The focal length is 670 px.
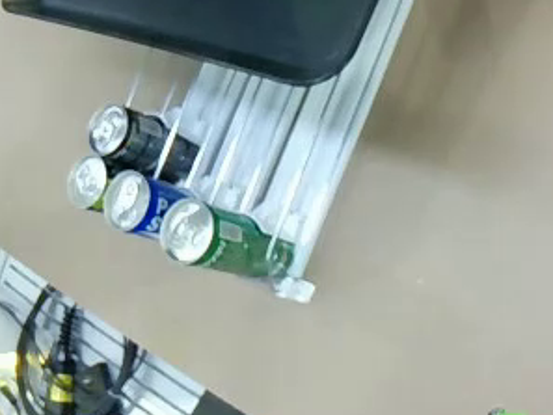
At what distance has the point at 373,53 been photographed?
0.626m

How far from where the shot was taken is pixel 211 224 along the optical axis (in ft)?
1.689

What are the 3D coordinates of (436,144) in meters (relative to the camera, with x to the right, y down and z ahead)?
(0.140, -0.056, 0.584)

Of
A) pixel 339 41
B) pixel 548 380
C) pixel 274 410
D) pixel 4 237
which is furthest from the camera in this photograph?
pixel 4 237

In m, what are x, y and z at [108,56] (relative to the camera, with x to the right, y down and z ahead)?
(-0.213, -0.191, 0.829)

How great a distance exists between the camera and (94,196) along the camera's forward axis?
0.610 m

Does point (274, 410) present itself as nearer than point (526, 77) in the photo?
No

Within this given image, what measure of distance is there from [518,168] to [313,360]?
249 millimetres

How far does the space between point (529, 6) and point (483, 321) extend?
28.2 centimetres

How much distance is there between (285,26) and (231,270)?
0.210 m

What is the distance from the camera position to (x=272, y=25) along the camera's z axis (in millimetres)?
455

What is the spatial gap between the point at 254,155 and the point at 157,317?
0.201 metres

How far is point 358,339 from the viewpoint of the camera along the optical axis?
0.585 metres

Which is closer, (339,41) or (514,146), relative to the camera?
(339,41)

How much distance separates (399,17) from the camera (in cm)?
62.1

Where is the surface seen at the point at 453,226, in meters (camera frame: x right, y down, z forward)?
(0.150, 0.016, 0.562)

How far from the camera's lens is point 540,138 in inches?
21.12

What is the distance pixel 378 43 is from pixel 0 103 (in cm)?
59.2

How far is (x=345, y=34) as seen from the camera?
1.383 ft

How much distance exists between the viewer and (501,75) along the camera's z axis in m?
0.564

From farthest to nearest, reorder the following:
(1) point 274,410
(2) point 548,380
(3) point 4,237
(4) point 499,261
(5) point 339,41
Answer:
1. (3) point 4,237
2. (1) point 274,410
3. (4) point 499,261
4. (2) point 548,380
5. (5) point 339,41

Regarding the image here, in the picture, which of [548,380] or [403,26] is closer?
[548,380]

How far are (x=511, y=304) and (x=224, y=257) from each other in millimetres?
235
